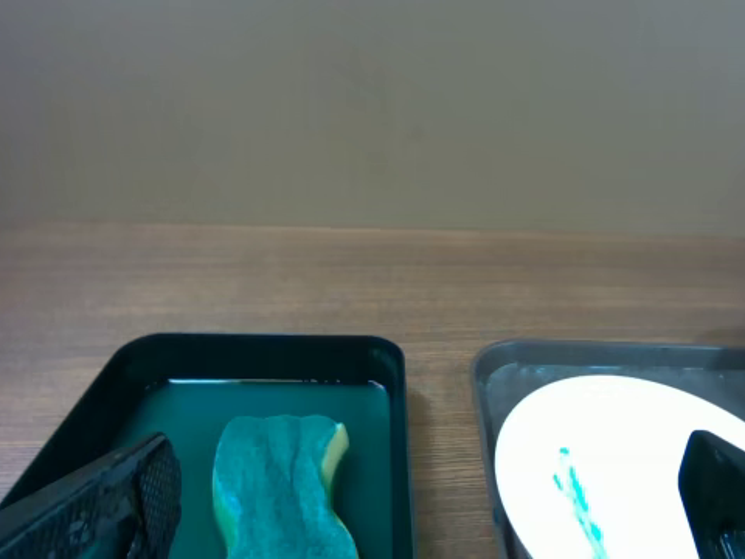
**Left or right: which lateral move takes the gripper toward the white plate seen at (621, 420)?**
right

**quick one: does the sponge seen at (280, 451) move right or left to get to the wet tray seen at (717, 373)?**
right

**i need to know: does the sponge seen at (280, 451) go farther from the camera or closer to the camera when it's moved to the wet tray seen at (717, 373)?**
farther

